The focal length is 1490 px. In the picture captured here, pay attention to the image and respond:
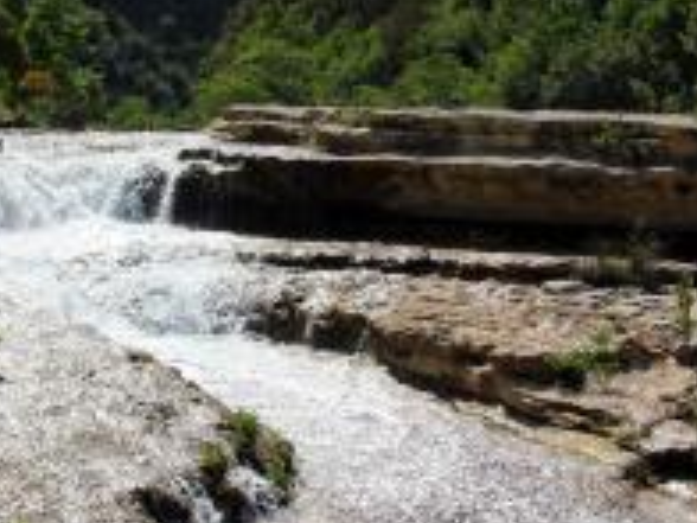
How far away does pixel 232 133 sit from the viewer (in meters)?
22.2

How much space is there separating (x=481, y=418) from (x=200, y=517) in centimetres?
405

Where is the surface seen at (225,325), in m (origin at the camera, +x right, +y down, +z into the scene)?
(-1.27, 0.66, 15.63)

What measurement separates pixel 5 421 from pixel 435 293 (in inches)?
228

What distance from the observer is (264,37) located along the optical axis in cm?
7486

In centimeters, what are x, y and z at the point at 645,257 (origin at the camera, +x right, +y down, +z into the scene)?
(321, -4, 1590)

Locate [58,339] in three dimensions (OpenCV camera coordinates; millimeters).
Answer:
(-2529, 680, 13242)

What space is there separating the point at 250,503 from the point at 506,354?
4048 millimetres

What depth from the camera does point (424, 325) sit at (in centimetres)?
1425

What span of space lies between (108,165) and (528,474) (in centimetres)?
1074

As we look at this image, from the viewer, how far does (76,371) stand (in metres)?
12.1

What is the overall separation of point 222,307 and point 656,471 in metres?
5.81

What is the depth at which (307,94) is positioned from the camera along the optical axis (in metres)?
62.5

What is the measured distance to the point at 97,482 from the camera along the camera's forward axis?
371 inches

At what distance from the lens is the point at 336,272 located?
53.8 ft

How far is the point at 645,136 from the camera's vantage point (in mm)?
17649

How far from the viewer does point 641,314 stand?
14046 mm
